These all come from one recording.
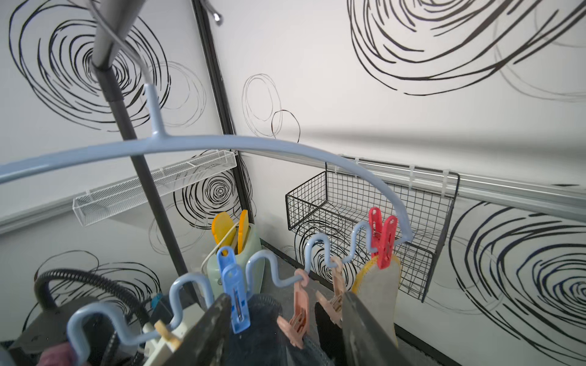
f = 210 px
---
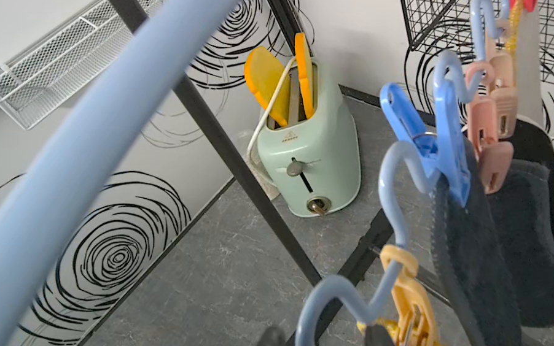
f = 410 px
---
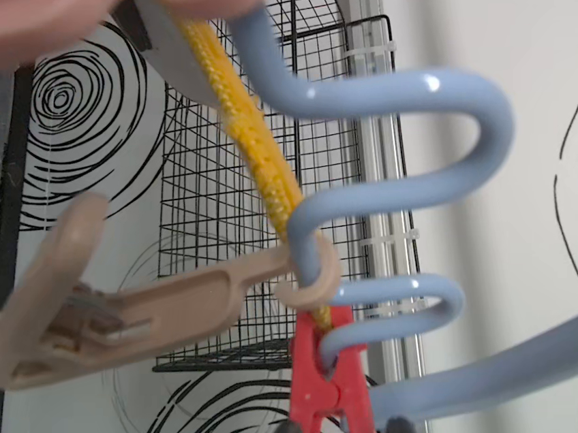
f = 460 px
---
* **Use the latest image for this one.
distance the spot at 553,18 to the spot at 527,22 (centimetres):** 2.1
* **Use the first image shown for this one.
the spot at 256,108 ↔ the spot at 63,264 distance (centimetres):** 68.9
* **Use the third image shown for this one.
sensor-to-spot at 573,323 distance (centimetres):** 9.9
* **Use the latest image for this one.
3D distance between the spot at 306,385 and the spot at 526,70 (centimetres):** 36.3
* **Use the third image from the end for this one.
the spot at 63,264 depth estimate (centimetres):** 56.3
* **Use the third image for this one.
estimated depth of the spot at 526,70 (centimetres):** 36.6
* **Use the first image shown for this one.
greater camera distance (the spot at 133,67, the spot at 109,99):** spot at 133,67
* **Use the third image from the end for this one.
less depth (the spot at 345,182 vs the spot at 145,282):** spot at 345,182
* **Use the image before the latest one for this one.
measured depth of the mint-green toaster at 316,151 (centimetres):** 61.0
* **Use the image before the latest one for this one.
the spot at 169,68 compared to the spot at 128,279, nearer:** spot at 169,68
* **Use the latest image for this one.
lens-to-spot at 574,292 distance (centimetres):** 33.0
